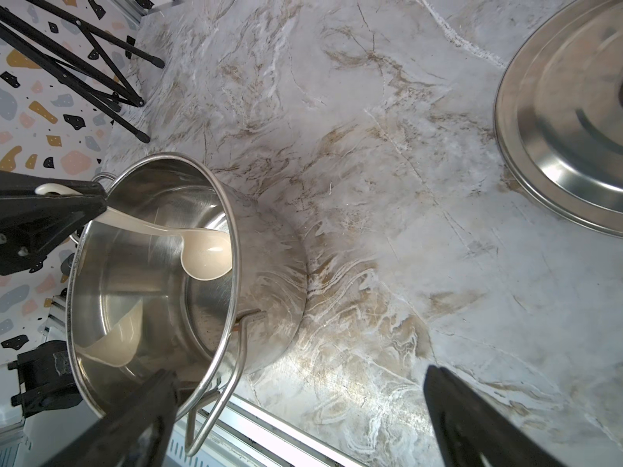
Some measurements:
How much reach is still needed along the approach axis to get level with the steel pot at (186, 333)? 244 mm
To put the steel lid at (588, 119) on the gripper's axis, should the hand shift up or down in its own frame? Up
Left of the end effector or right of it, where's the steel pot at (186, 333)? Left
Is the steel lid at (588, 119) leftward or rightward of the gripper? Right
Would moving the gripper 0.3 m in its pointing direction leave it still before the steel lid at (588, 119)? Nope
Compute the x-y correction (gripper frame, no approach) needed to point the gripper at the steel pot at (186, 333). Left: 192 mm, down: 235 mm
